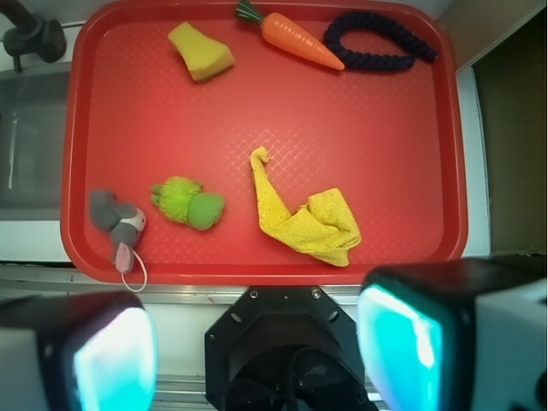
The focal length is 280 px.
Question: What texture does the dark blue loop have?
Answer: Twisted, like rope

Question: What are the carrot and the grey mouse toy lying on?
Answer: A red tray

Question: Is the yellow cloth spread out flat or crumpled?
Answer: Crumpled

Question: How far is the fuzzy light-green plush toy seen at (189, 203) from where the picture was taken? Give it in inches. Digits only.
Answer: 10.6

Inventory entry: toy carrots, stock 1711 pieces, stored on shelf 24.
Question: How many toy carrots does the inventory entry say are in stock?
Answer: The entry says there are 1711 pieces in stock.

